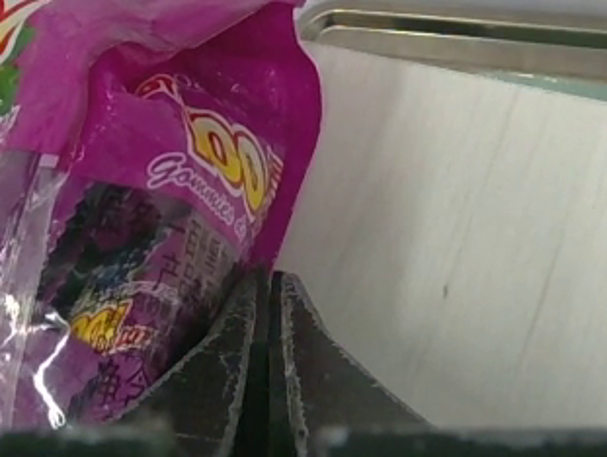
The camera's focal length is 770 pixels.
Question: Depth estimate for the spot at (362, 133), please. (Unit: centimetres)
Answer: About 17.2 centimetres.

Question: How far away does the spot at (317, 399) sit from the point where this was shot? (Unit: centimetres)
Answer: About 8.7 centimetres.

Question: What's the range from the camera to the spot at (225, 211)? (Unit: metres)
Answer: About 0.126 metres.

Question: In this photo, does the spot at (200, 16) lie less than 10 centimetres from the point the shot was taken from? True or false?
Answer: False.

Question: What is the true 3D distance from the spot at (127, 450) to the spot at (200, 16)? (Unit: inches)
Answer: About 4.3 inches.

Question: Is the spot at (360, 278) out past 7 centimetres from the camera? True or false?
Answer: True.

